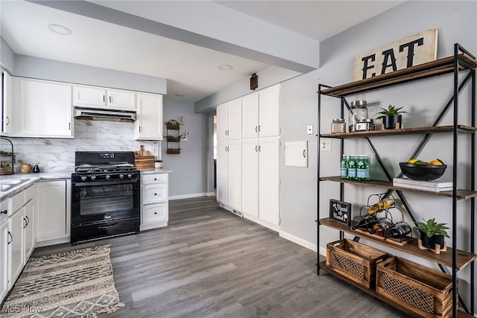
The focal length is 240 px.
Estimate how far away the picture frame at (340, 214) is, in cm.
231.2
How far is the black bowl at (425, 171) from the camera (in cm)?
164.9
